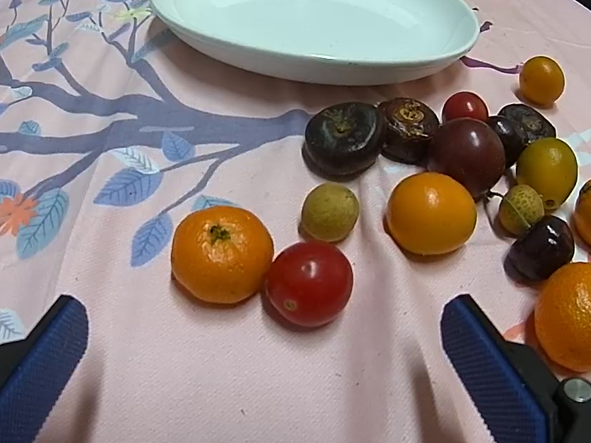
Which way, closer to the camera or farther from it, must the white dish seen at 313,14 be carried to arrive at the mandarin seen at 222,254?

Closer.

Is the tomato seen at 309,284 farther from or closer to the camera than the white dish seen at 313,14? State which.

Closer.

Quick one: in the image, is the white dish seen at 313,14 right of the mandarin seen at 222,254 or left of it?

Right.

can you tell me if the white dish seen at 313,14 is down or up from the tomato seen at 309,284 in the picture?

Up.

